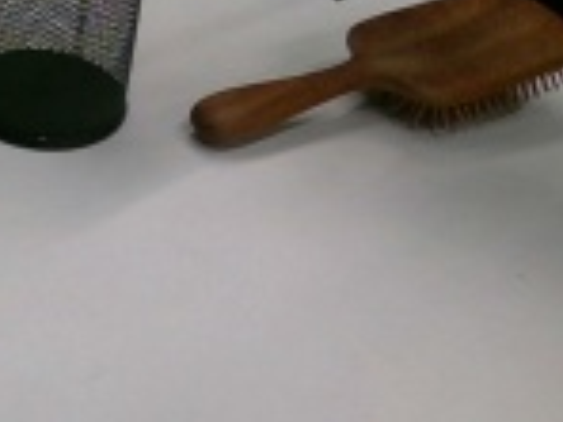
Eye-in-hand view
sensor-to-wooden hairbrush near <435, 58> distance:
45.4 cm
the point at <28, 264> vs the point at <504, 214> nearer:
the point at <28, 264>
lens-to-point at <218, 268> distance:
34.5 cm
direct distance the point at <218, 268>–the wooden hairbrush near <435, 58>:
18.4 cm
line length the point at <530, 62> to the point at <108, 207>:
25.9 cm
depth at the point at <530, 62>:
48.2 cm
